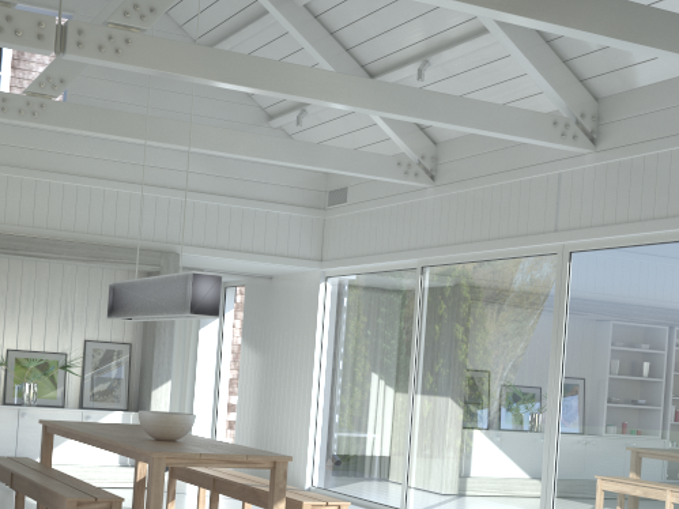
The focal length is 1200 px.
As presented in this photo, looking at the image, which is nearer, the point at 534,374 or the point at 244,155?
the point at 534,374

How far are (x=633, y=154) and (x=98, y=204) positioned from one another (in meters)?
5.64

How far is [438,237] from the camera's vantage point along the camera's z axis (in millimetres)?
10954

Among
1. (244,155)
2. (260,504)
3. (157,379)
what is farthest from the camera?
(157,379)

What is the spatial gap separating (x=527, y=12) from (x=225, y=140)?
464 cm

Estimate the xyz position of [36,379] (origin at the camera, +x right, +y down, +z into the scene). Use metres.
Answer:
(-2.97, 1.22, 11.68)

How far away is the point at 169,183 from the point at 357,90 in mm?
4618

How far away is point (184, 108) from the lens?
41.1ft

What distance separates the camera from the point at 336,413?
12561 millimetres

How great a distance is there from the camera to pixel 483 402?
1004 centimetres

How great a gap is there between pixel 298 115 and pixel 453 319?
9.34 ft

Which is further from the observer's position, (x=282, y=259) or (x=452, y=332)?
(x=282, y=259)

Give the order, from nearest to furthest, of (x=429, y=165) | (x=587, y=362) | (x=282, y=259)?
(x=587, y=362) → (x=429, y=165) → (x=282, y=259)

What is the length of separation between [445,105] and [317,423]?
5.38m

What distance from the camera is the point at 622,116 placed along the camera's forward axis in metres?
8.82

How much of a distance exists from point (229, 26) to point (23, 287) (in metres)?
3.28

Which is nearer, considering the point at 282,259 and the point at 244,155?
the point at 244,155

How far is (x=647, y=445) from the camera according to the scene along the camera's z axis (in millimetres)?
8190

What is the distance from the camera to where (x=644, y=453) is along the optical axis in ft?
26.9

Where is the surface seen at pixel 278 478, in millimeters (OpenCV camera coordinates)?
(-376, 1372, 7264)

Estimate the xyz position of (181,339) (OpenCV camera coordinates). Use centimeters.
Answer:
(-181, 98, 1371)

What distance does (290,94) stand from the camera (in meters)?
7.97

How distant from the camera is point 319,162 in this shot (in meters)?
10.6
